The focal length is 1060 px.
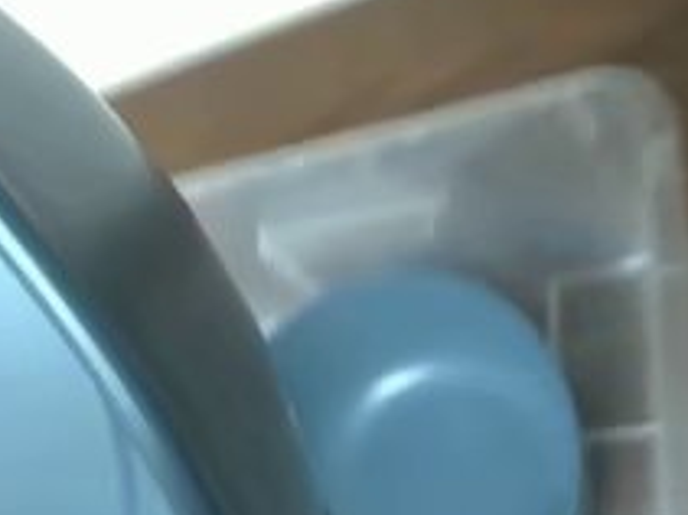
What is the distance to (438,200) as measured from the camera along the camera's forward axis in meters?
0.38

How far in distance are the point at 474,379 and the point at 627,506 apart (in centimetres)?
8.0

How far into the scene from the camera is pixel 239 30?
2.023 feet

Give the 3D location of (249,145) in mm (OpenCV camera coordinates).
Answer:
(-54, -63, 605)

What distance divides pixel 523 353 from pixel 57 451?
0.32m

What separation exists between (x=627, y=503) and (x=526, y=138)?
0.544 ft

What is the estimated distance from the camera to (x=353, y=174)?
38.4 cm

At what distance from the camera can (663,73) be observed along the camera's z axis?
483 millimetres

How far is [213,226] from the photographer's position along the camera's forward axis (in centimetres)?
41.1

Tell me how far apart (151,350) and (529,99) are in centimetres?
30.0

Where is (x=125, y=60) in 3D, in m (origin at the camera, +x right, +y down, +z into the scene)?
(-0.131, -0.118, 0.643)

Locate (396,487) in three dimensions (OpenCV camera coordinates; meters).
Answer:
(0.022, 0.098, 0.443)

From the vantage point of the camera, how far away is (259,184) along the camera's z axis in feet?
1.33

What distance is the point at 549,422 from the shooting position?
0.42 m

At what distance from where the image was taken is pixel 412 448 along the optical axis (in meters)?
0.45

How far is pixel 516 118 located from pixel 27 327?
0.842 feet

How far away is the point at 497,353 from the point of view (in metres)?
0.43

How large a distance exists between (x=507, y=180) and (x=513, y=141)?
0.02 m
